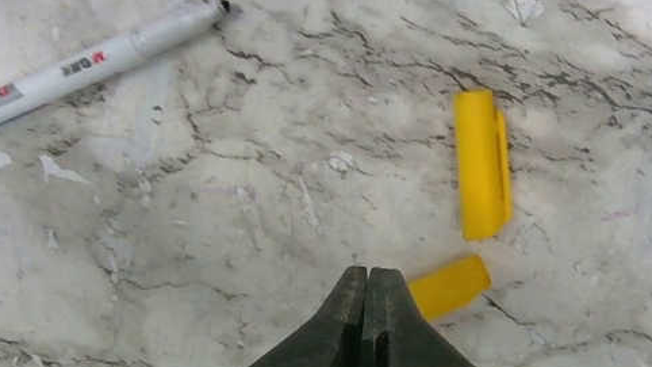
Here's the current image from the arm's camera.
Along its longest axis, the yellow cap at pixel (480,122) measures four centimetres.
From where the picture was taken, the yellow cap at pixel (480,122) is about sixteen centimetres away.
